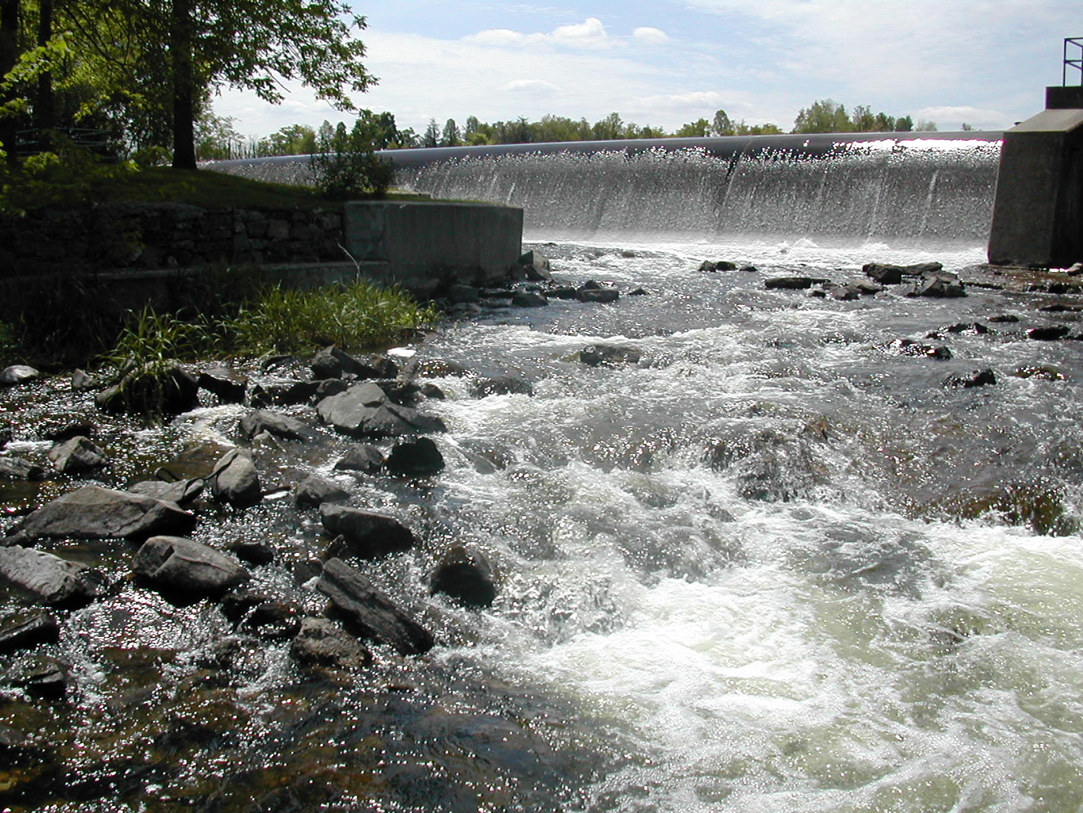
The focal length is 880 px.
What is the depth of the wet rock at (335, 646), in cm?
383.2
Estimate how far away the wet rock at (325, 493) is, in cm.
551.2
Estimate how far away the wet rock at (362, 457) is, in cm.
623.4
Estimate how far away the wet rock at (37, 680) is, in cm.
340.6
